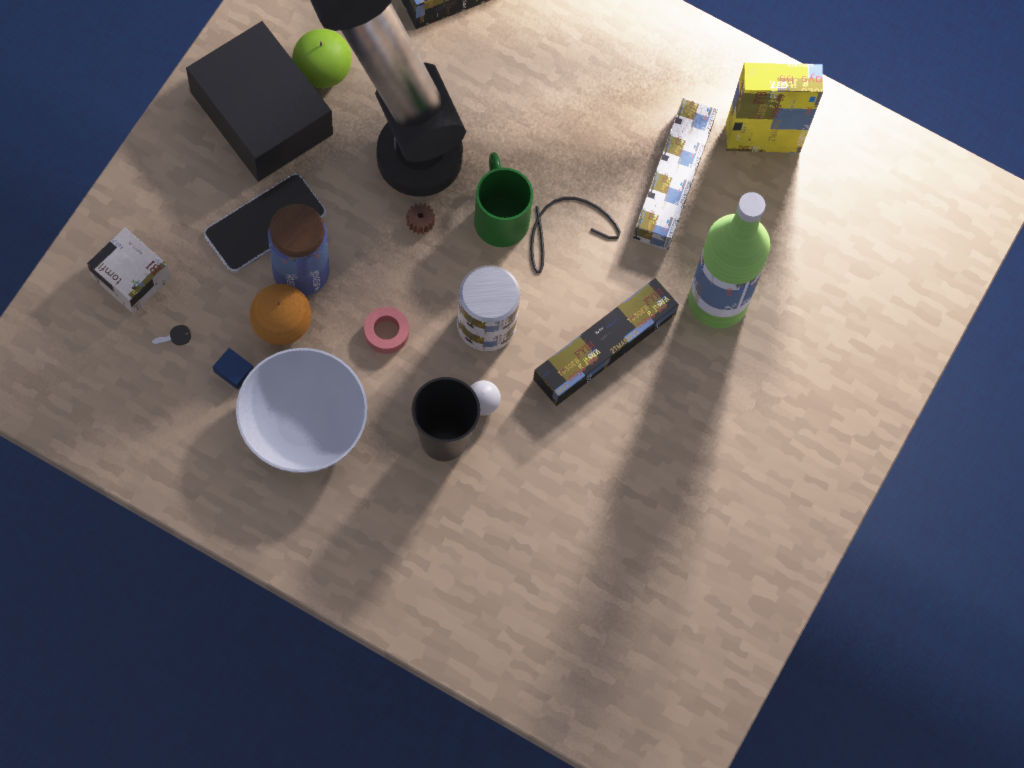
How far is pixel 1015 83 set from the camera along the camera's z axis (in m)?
3.934

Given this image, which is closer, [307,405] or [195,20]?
[307,405]

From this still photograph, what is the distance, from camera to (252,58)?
116.46 inches

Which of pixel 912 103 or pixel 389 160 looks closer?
pixel 389 160

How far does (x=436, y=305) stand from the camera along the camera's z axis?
293.6 cm

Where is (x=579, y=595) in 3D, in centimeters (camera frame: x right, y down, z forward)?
(8.1, 25.4, 282.1)

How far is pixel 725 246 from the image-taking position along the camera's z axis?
9.013ft

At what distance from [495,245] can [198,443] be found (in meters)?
0.450

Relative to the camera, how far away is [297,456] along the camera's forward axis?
285.5 centimetres

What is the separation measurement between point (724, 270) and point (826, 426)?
0.269 m

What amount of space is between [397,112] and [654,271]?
40.4 centimetres

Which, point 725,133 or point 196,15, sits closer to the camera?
point 725,133

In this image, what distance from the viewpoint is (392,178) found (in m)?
2.956

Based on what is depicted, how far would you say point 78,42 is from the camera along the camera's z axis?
387.9 centimetres

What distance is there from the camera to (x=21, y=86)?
3.848 m

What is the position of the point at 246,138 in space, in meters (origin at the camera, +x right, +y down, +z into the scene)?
(-0.331, -0.306, 2.921)

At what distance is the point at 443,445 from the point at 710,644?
40.0cm
